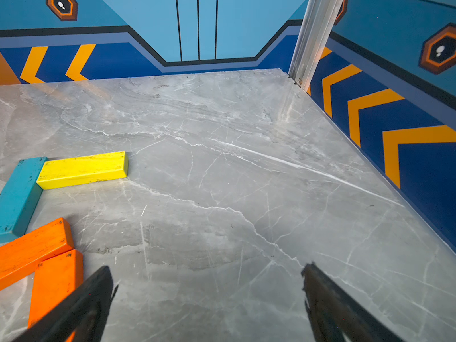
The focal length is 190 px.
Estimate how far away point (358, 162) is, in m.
0.247
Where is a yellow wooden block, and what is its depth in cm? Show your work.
Pixel: (72, 171)
Opposite edges: (80, 157), (83, 183)
Apparent span = sqrt((83 - 80)^2 + (183 - 157)^2) = 26 px
Physical span ≈ 3.1 cm
Distance from the camera = focal length * physical span / apparent span = 190 * 3.1 / 26 = 22.7 cm
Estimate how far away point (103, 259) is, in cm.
17.0
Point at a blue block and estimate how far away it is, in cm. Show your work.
Pixel: (4, 226)
Opposite edges: (0, 192), (33, 211)
Apparent span = sqrt((33 - 0)^2 + (211 - 192)^2) = 38 px
Physical span ≈ 3.8 cm
Distance from the camera = focal length * physical span / apparent span = 190 * 3.8 / 38 = 19.0 cm
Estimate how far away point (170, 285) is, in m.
0.157
